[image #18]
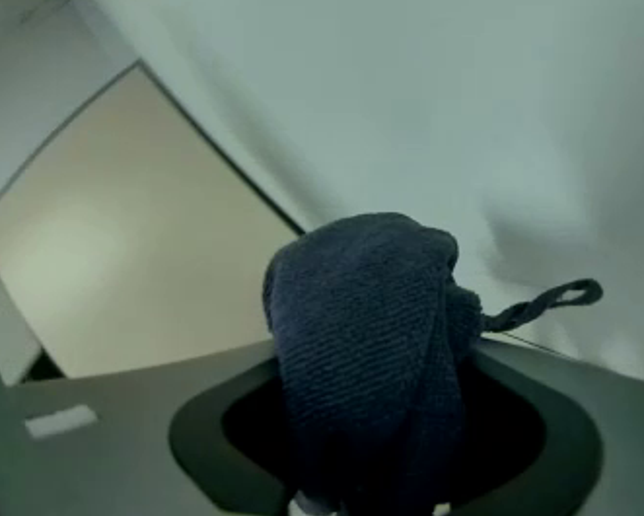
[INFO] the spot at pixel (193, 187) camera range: 91.3 centimeters
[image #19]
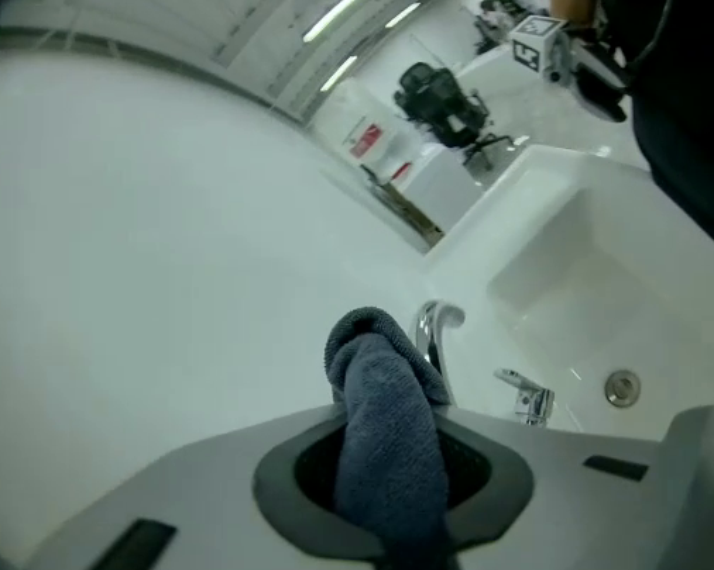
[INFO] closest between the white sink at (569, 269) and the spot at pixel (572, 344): the spot at pixel (572, 344)
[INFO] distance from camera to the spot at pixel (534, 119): 143.4 centimeters
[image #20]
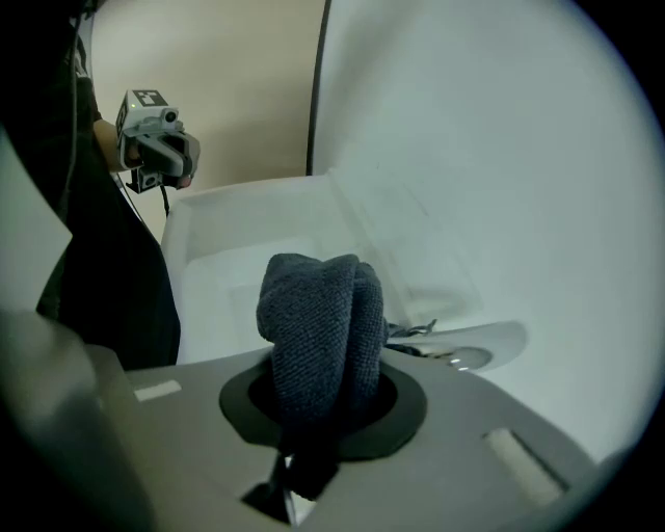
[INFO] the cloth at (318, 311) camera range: 6.6 centimeters
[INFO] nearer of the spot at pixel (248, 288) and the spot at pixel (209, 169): the spot at pixel (248, 288)
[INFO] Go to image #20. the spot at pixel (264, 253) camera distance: 37.0 centimeters
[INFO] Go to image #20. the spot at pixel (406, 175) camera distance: 24.5 centimeters
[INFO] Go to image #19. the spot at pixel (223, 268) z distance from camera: 20.1 centimeters
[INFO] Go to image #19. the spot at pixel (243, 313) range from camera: 18.1 centimeters
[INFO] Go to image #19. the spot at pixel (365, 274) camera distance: 40.5 centimeters
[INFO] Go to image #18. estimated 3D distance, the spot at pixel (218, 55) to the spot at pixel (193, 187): 67.6 centimeters
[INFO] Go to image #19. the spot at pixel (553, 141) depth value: 119.7 centimeters
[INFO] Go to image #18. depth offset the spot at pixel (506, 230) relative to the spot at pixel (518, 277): -3.7 centimeters
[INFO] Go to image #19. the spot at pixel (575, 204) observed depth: 29.3 centimeters
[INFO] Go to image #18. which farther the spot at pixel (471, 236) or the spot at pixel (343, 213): the spot at pixel (343, 213)
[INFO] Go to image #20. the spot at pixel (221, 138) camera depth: 46.0 centimeters
